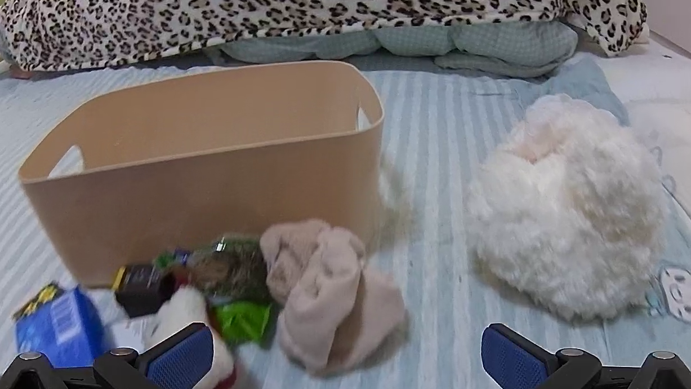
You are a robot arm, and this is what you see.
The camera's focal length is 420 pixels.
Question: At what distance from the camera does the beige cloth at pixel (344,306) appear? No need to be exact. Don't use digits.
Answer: Nine inches

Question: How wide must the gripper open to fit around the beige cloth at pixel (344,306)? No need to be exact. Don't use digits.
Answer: Three inches

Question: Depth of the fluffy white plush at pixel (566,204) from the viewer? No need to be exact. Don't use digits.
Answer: Eleven inches

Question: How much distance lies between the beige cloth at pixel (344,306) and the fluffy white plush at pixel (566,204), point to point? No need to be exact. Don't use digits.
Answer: Seven inches

